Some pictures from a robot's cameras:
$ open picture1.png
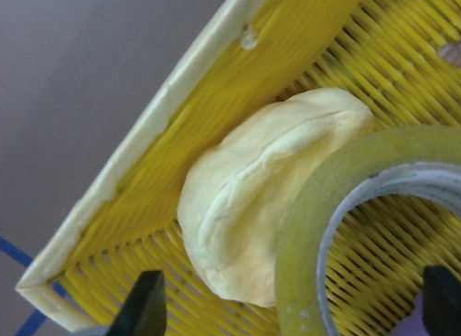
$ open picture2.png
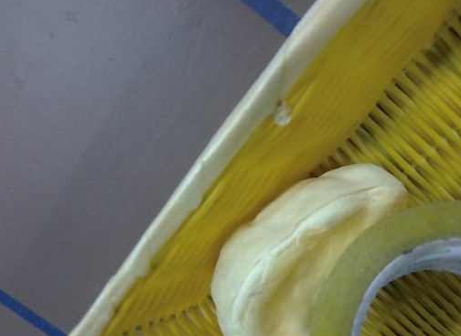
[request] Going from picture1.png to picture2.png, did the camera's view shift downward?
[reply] No
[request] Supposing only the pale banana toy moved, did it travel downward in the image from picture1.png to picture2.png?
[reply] Yes
